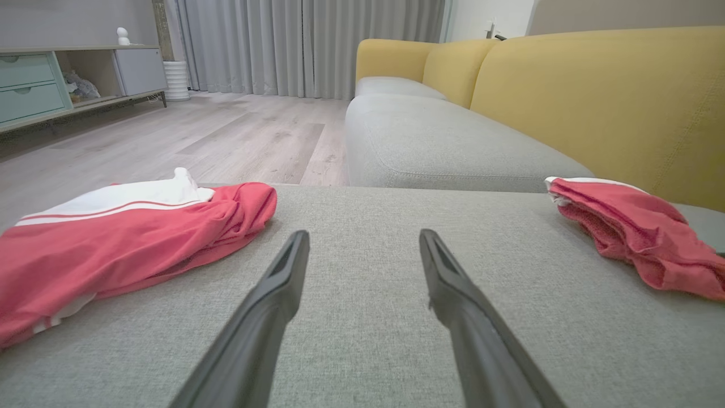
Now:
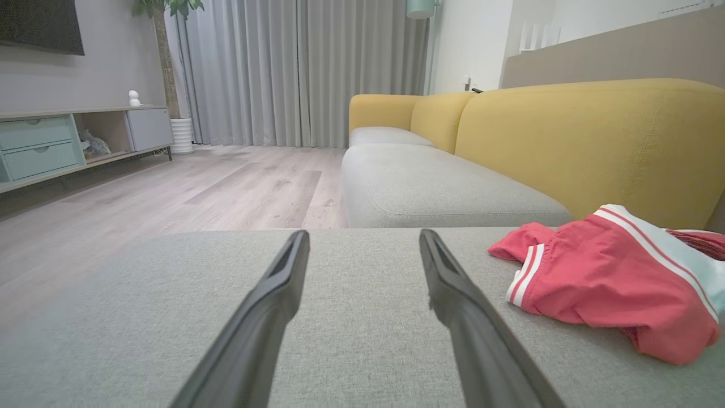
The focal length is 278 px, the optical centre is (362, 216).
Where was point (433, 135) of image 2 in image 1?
[447, 87]
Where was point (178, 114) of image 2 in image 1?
[171, 56]
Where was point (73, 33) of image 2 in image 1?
out of view
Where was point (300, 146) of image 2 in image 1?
[303, 96]
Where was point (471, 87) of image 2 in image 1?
[494, 34]
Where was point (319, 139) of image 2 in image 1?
[323, 90]
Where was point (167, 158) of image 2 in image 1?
[162, 105]
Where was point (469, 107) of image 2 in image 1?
[491, 57]
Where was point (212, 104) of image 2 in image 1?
[208, 46]
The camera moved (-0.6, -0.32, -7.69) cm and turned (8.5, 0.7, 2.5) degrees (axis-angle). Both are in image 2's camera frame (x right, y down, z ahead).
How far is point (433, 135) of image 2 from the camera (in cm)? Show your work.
In image 1: (447, 87)
Lens distortion: small
Corrected for the turn = (447, 87) rotated by (-8.5, -0.7, -2.5) degrees = (434, 131)
Shift in y = 131 - 135 = -4 px, too small to triangulate
Depth by eye: about 203.1 cm
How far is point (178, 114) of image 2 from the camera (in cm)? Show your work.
In image 1: (171, 56)
Lens distortion: small
Corrected for the turn = (171, 56) rotated by (-8.5, -0.7, -2.5) degrees = (174, 114)
Shift in x = 174 - 178 = -4 px, too small to triangulate
Depth by eye: about 281.4 cm
